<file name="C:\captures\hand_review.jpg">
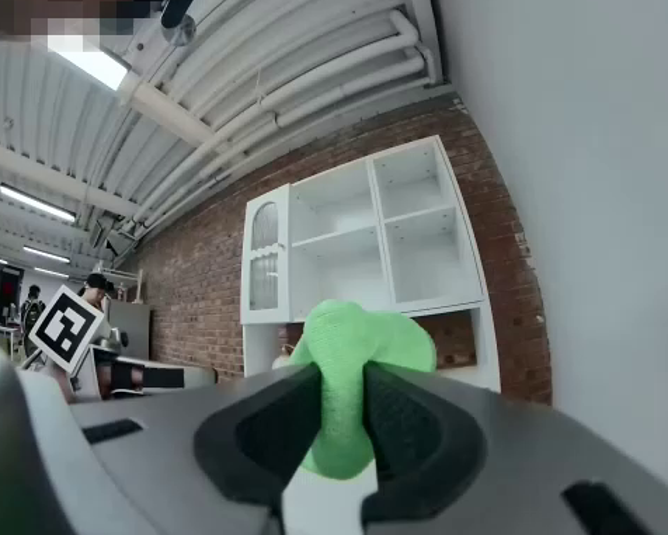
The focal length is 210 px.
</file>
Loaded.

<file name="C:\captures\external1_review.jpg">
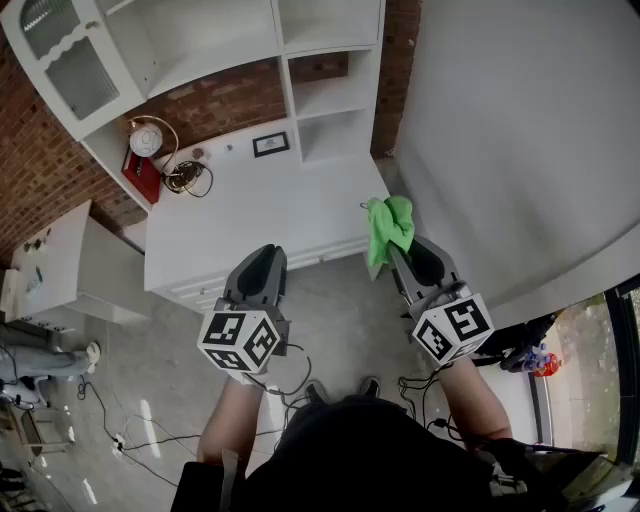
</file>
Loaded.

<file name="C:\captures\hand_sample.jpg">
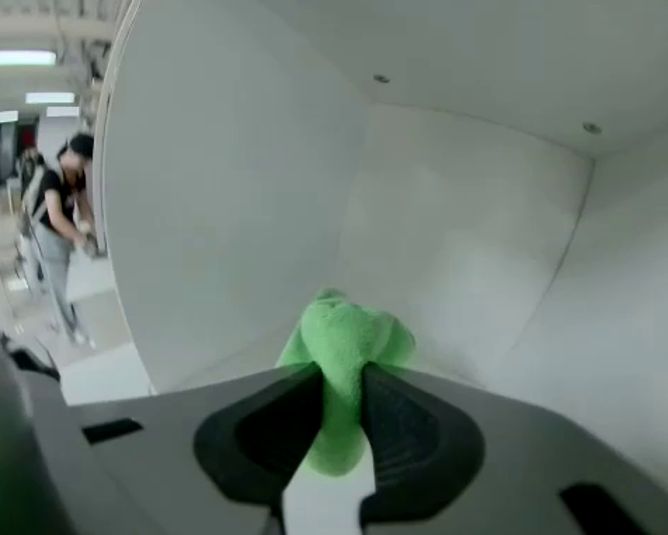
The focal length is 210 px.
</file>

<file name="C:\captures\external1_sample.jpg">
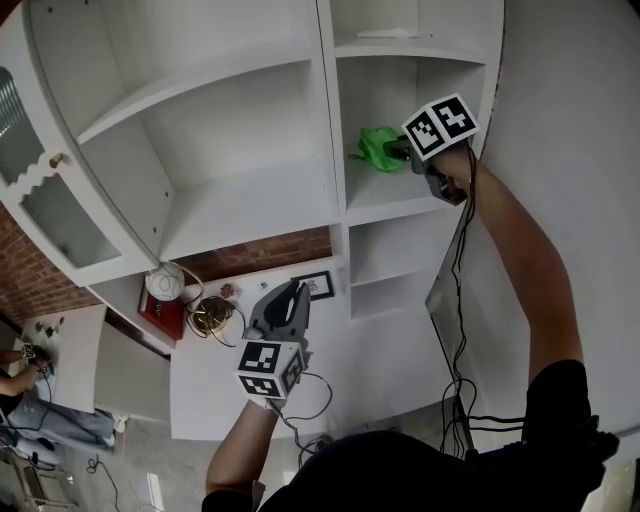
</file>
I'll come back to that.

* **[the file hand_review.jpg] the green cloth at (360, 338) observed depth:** 0.1 m
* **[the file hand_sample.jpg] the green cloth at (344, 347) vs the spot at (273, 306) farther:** The spot at (273, 306)
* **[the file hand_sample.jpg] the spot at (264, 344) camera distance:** 0.2 m
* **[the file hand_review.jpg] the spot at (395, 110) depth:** 1.2 m
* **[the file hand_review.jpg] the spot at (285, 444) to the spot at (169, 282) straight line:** 2.8 m
